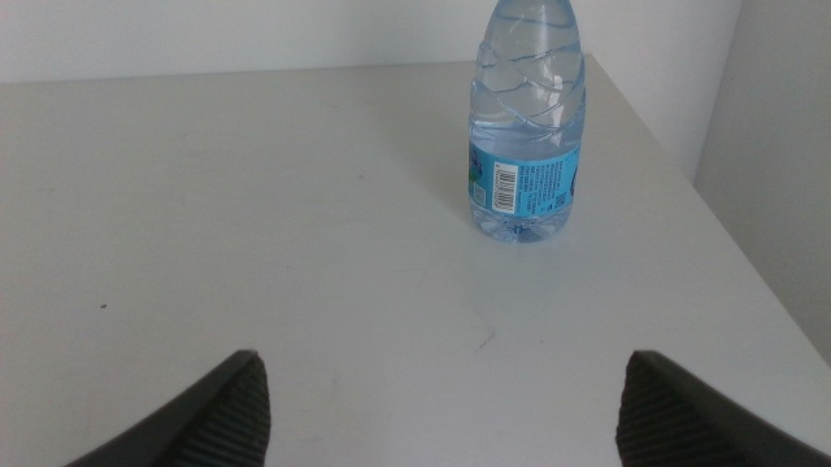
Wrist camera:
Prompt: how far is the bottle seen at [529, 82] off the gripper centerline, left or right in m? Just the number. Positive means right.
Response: 0.052

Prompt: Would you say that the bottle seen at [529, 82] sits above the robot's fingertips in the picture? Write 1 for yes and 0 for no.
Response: 1

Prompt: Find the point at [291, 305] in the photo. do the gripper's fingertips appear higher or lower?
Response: lower

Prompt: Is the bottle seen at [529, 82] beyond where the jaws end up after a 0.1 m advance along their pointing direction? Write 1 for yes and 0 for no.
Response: 1

